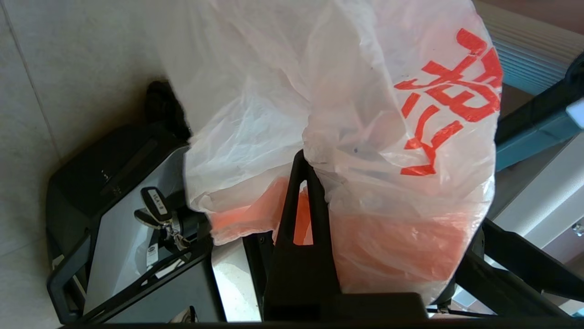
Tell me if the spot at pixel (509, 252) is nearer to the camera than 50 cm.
yes

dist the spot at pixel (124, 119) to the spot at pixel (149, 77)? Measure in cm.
10

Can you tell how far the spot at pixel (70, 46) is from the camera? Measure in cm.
49

